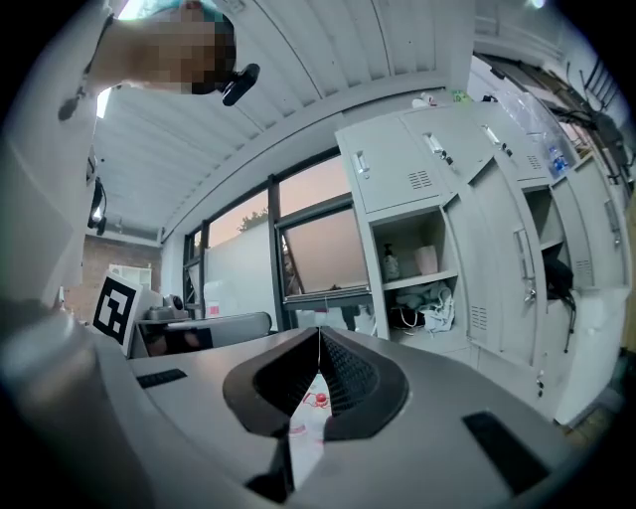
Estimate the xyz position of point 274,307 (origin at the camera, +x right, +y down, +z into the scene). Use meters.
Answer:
(-0.444, 0.540, 1.437)

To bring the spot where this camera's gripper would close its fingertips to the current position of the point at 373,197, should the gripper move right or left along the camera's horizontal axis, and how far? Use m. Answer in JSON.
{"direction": "right", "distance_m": 0.193}

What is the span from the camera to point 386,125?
483 mm

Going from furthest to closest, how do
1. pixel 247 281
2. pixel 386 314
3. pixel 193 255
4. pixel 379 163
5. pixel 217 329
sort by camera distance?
pixel 193 255 → pixel 247 281 → pixel 379 163 → pixel 386 314 → pixel 217 329

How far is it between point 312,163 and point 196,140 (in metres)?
1.42

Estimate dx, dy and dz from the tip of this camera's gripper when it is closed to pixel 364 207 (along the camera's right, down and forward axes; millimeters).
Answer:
(162, -213, 383)

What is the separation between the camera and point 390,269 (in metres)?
0.64

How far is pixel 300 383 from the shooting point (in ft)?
0.26

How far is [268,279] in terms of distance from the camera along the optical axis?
60.00 inches

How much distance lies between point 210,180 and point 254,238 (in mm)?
1174

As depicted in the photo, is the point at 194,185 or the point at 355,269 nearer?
the point at 355,269

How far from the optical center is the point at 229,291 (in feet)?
3.50

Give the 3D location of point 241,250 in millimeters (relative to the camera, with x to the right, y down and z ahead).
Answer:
(-981, -52, 1800)

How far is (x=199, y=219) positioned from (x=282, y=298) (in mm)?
2314

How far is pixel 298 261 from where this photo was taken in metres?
1.50

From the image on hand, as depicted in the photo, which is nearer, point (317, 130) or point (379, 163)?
point (379, 163)

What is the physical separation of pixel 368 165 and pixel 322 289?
3.706 feet

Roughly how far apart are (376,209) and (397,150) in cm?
25.7

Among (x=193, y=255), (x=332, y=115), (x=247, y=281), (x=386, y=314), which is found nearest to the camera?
(x=386, y=314)

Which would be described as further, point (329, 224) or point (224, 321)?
point (329, 224)

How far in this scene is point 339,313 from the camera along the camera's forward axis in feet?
4.40

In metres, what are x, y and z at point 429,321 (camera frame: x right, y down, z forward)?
(0.411, 0.251, 0.457)

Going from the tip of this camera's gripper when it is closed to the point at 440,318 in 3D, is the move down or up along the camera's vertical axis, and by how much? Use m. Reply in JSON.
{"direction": "down", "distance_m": 0.185}

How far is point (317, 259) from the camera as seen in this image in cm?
142.5

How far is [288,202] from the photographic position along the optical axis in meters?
1.64

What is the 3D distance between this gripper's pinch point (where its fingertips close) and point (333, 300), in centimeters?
112.9

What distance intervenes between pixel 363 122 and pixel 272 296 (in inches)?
60.63
